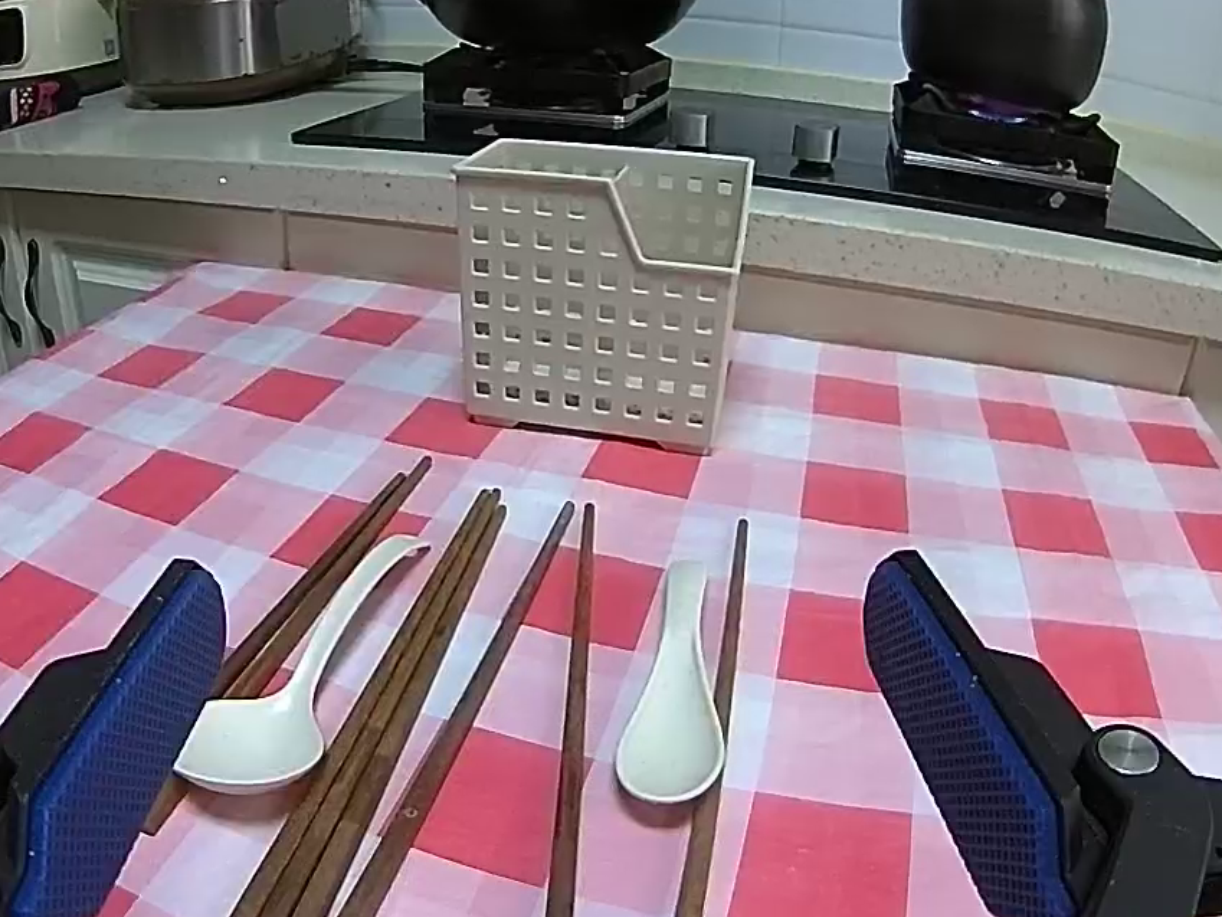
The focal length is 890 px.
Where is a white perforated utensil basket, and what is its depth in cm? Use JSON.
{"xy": [600, 259], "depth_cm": 44.4}
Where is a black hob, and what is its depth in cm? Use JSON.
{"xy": [881, 174], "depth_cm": 67.8}
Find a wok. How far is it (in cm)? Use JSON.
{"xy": [577, 6], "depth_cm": 78.2}
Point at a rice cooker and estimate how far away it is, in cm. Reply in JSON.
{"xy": [41, 19], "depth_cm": 104.4}
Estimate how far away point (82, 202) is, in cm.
80.8
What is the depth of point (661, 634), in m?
0.34
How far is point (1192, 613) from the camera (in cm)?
32.7
